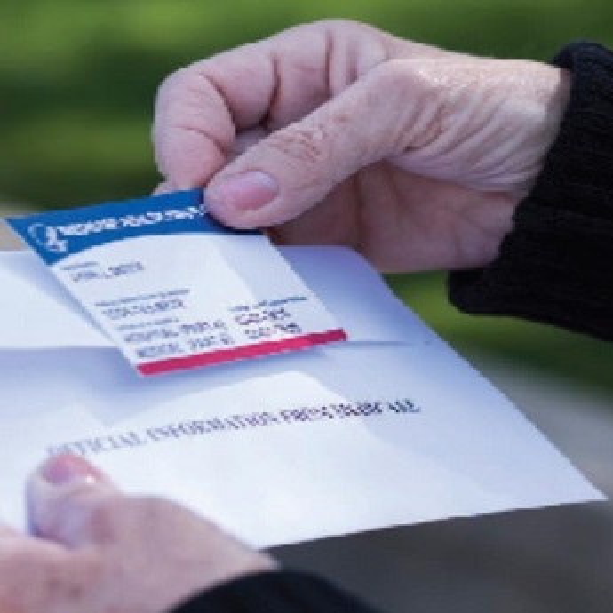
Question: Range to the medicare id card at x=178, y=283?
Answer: 78.9 centimeters

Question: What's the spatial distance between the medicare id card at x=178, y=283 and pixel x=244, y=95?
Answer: 12.5 centimeters

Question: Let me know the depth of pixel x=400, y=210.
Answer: 93.6 centimeters

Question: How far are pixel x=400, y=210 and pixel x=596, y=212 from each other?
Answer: 7.2 centimeters

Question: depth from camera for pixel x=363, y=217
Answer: 93.4 centimeters

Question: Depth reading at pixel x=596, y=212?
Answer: 89.6 centimeters

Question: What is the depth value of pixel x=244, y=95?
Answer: 89.9 centimeters

